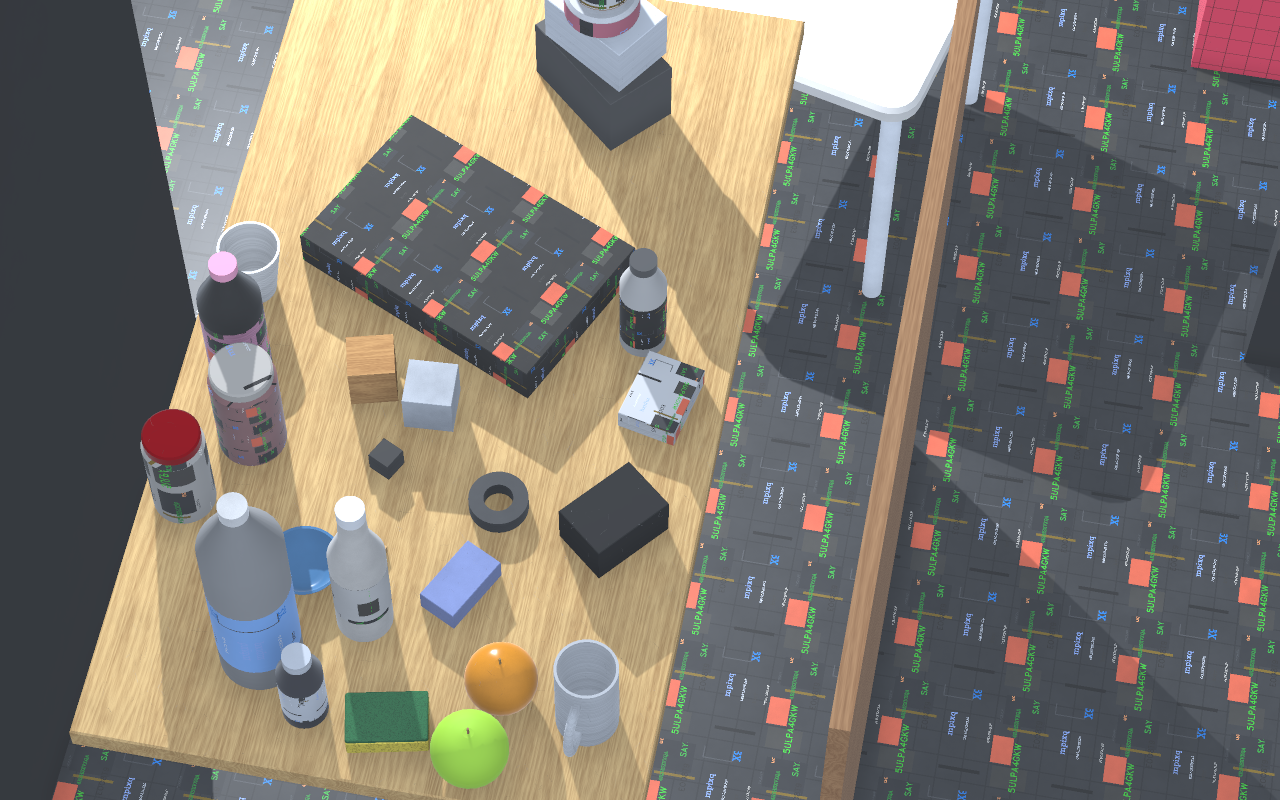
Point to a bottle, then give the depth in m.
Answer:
[642, 304], 3.549 m

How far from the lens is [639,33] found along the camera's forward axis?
3.67m

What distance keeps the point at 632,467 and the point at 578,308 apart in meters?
0.21

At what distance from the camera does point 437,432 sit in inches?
141.29

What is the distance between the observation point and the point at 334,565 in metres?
3.34

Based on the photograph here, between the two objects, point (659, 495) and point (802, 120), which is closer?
point (659, 495)

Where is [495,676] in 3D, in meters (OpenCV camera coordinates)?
(-0.147, 0.280, 3.362)

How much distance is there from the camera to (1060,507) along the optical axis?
461.4 centimetres

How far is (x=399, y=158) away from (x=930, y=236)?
27.36 inches

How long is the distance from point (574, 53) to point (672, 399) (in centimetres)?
43.2

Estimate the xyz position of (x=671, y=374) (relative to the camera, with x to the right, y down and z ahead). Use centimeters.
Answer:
(3.4, -2.8, 359.6)

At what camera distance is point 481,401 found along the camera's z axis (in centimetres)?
360.9

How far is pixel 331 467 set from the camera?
3.56m

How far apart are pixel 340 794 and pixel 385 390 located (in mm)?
965

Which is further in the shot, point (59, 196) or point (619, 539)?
point (59, 196)

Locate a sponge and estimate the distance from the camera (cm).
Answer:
(387, 721), 337.7 cm

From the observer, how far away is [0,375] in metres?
3.82

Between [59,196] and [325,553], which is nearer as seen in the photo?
[325,553]

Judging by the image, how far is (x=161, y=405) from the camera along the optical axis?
15.180 feet
